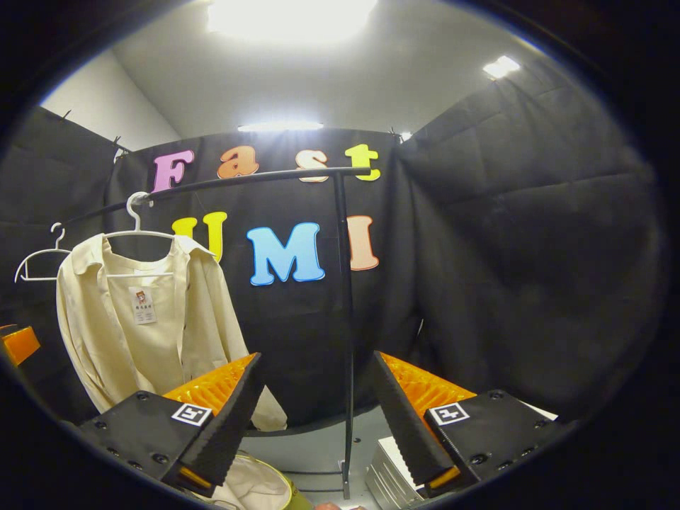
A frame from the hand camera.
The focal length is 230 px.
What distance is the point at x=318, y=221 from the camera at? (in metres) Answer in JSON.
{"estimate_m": 1.099}

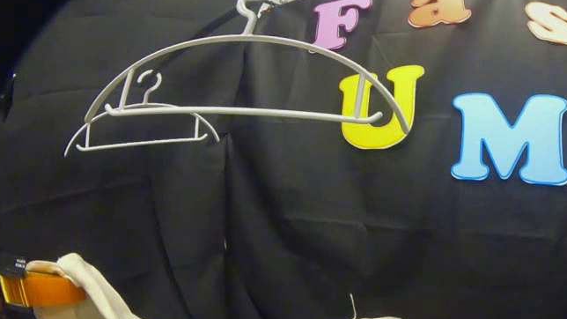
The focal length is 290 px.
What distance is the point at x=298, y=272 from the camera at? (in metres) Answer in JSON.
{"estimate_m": 0.927}

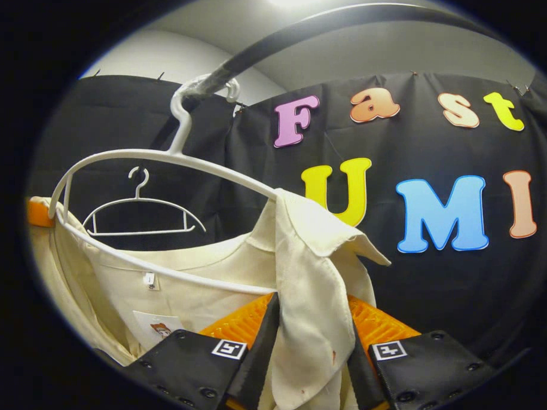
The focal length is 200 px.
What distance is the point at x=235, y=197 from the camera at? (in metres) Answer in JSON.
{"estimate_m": 0.986}

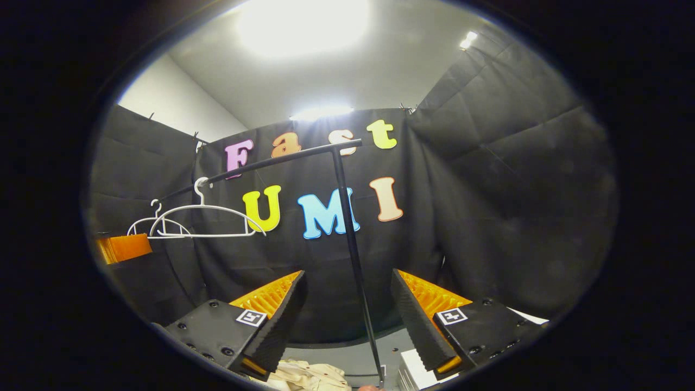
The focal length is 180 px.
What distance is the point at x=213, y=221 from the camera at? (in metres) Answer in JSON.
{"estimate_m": 0.942}

